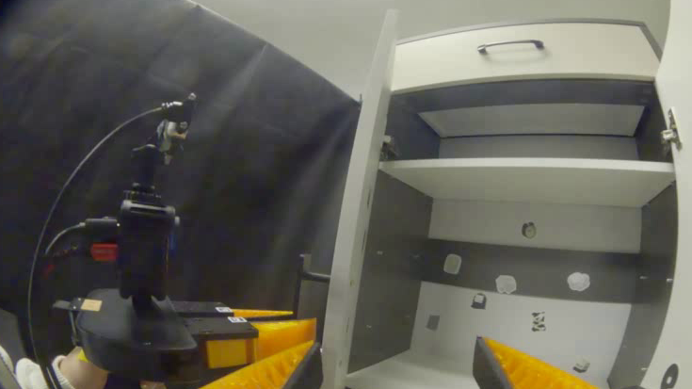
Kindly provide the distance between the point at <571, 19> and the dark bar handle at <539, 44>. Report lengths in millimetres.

122 millimeters

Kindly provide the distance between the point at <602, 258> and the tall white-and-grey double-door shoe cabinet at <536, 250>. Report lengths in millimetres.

153 millimeters

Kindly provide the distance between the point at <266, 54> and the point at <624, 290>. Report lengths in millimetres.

1251 millimeters

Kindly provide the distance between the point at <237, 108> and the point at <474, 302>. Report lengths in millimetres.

900 millimeters

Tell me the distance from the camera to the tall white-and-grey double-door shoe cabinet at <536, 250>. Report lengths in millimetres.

542 millimeters

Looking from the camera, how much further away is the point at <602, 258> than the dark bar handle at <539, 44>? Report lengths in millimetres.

71 millimeters

